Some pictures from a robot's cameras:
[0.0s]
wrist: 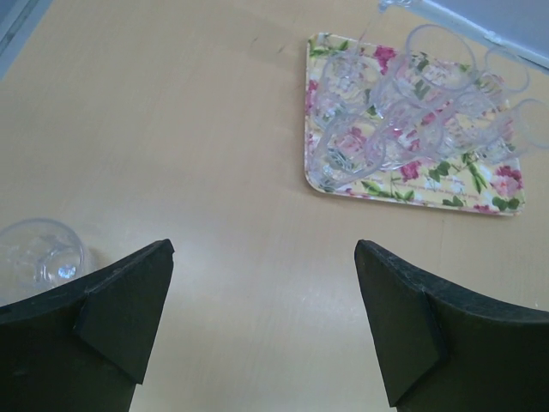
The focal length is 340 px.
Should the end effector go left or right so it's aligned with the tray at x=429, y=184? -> Right.
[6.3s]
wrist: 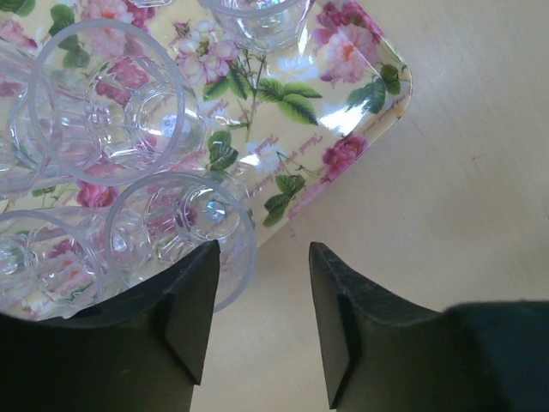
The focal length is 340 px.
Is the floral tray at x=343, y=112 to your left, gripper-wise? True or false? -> False.
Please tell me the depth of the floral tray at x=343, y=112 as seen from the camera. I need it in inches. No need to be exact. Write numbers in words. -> Eight inches.
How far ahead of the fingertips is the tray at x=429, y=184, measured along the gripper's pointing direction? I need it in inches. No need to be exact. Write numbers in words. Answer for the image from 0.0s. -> Eight inches.
